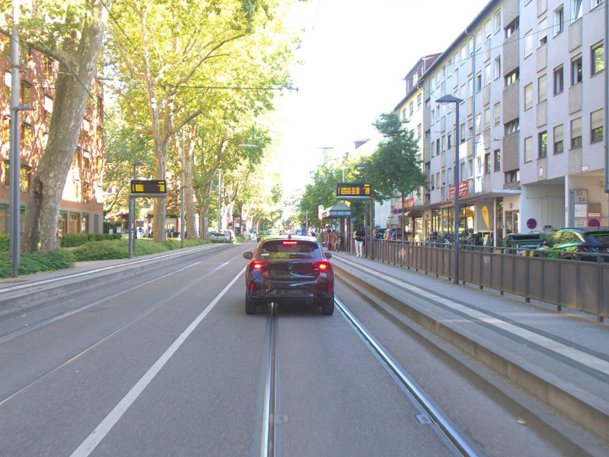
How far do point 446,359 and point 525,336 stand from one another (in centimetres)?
94

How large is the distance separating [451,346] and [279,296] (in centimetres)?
433

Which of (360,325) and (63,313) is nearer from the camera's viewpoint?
(360,325)

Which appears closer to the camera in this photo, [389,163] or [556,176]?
[556,176]

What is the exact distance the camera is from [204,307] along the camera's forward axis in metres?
13.6

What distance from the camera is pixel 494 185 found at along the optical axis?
143ft

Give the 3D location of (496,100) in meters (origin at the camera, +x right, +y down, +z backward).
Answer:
(12.04, -7.66, -42.81)

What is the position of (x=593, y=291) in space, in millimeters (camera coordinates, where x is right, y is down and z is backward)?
(4307, 891, -10221)

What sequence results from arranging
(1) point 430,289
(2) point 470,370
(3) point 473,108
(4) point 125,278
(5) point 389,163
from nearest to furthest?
(2) point 470,370 < (1) point 430,289 < (4) point 125,278 < (3) point 473,108 < (5) point 389,163

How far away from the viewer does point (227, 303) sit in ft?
47.6

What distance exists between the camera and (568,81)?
3244cm

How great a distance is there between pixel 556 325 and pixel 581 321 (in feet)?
2.86

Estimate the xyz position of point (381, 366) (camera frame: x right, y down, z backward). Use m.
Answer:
(0.89, 1.53, -7.87)

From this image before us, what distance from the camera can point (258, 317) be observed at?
40.4ft

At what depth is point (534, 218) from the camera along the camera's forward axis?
38.5m

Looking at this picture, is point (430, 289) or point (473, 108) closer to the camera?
point (430, 289)

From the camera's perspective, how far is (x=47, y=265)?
2078 centimetres

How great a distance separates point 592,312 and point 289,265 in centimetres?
498

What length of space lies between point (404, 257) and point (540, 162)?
14255 mm

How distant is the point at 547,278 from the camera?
39.2ft

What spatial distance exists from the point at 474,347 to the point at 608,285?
3.13 m

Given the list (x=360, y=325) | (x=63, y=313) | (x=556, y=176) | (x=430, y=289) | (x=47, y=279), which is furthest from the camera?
(x=556, y=176)

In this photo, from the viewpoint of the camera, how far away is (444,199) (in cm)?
5617
